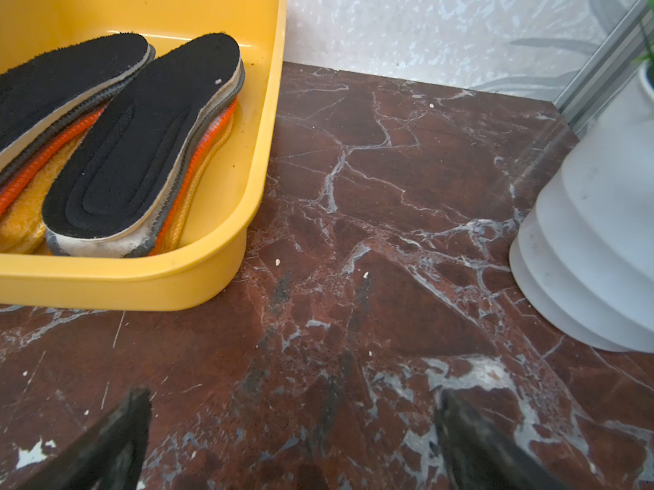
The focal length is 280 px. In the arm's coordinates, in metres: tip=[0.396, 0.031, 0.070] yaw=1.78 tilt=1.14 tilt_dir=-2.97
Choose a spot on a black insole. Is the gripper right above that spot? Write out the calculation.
Black insole: pixel (113, 177)
Going straight down, the gripper lands at: (282, 427)
Offset right in the picture ≈ -0.110 m
Offset up in the picture ≈ 0.117 m
Picture right, in the arm's axes = (cos(yaw), sin(yaw)) = (cos(1.78), sin(1.78)) = (-0.208, 0.978)
Picture up, in the arm's axes = (-sin(yaw), cos(yaw)) = (-0.978, -0.208)
Move = offset right × picture right + offset up × picture up = -0.110 × (-0.208, 0.978) + 0.117 × (-0.978, -0.208) = (-0.092, -0.132) m
New position = tip + move = (0.396, 0.031) + (-0.092, -0.132) = (0.304, -0.101) m
Distance to move = √((-0.092)² + (-0.132)²) = 0.161 m
Lined up (within 0.02 m)? 0.161 ≥ 0.02, so no
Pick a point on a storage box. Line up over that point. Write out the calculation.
Storage box: pixel (6, 23)
Going straight down, the gripper lands at: (282, 427)
Offset right in the picture ≈ -0.247 m
Offset up in the picture ≈ 0.266 m
Picture right, in the arm's axes = (cos(yaw), sin(yaw)) = (cos(1.78), sin(1.78)) = (-0.208, 0.978)
Picture up, in the arm's axes = (-sin(yaw), cos(yaw)) = (-0.978, -0.208)
Move = offset right × picture right + offset up × picture up = -0.247 × (-0.208, 0.978) + 0.266 × (-0.978, -0.208) = (-0.209, -0.297) m
New position = tip + move = (0.396, 0.031) + (-0.209, -0.297) = (0.187, -0.266) m
Distance to move = √((-0.209)² + (-0.297)²) = 0.363 m
Lined up before the move (within 0.02 m)? 0.363 ≥ 0.02, so no
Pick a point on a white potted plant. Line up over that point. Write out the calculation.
White potted plant: pixel (606, 254)
Going straight down, the gripper lands at: (282, 427)
Offset right in the picture ≈ 0.157 m
Offset up in the picture ≈ 0.064 m
Picture right, in the arm's axes = (cos(yaw), sin(yaw)) = (cos(1.78), sin(1.78)) = (-0.208, 0.978)
Picture up, in the arm's axes = (-sin(yaw), cos(yaw)) = (-0.978, -0.208)
Move = offset right × picture right + offset up × picture up = 0.157 × (-0.208, 0.978) + 0.064 × (-0.978, -0.208) = (-0.095, 0.140) m
New position = tip + move = (0.396, 0.031) + (-0.095, 0.140) = (0.301, 0.171) m
Distance to move = √((-0.095)² + 0.140²) = 0.169 m
Lined up before the move (within 0.02 m)? 0.169 ≥ 0.02, so no
